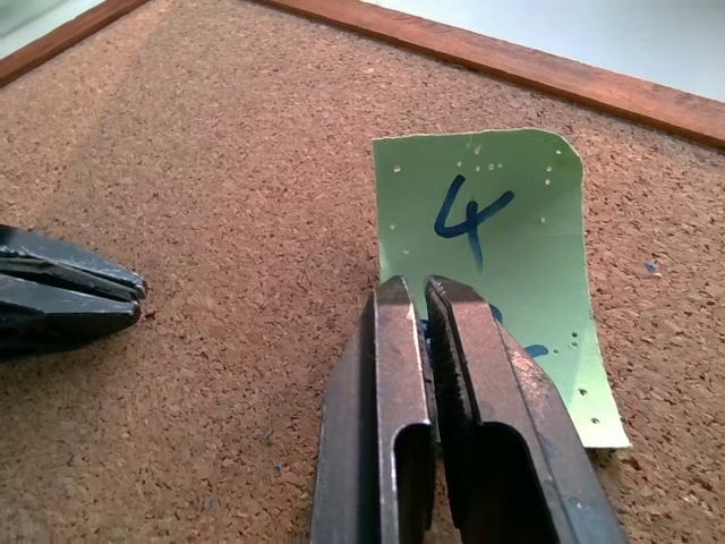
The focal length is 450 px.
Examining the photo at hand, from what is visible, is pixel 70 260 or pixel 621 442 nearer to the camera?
pixel 621 442

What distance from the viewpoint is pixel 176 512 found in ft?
0.31

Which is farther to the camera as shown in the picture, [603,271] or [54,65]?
[54,65]

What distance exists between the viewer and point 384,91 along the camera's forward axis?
6.44 inches

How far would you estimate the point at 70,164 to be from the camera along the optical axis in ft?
0.53

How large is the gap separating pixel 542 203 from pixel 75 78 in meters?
0.20

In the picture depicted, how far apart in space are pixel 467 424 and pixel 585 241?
8.1 centimetres

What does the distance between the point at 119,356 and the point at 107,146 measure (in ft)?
0.30

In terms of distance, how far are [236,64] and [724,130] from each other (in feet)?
0.57

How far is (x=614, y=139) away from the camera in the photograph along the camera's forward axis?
0.14m

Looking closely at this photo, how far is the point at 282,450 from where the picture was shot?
0.10 meters

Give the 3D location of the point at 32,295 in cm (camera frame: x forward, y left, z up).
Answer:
(10.3, 7.6, -0.5)

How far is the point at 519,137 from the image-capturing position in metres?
0.11

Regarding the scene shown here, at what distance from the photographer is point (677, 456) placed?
0.292 ft

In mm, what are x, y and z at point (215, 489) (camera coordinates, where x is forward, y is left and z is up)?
(96, 31, -47)

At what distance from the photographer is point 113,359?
117 mm

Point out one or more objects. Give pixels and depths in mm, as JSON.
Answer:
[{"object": "corkboard", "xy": [204, 226], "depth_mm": 138}, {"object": "green note", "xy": [499, 245], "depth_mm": 114}]

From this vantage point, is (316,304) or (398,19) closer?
(316,304)
